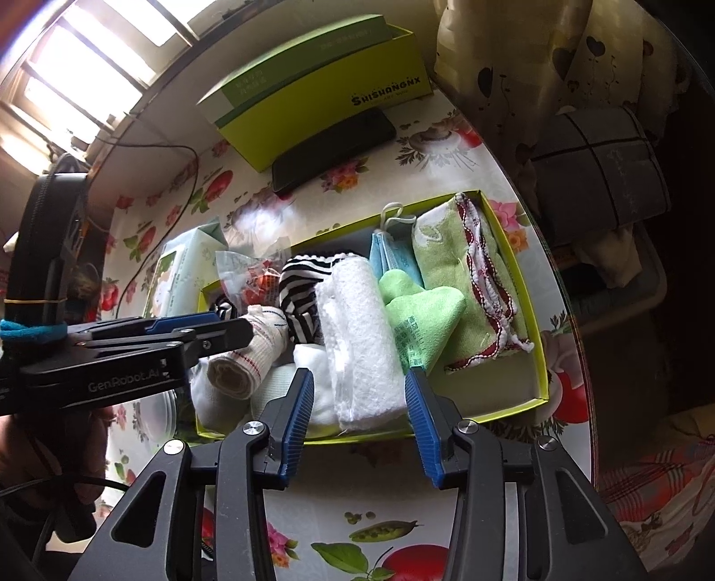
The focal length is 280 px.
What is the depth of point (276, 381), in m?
0.190
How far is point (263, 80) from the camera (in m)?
0.227
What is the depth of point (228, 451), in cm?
6.5
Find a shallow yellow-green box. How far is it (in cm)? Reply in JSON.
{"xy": [385, 73], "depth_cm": 24.9}
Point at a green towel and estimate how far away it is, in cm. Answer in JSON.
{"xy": [452, 255], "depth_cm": 17.2}
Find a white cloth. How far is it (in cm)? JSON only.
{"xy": [363, 359], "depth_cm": 15.3}
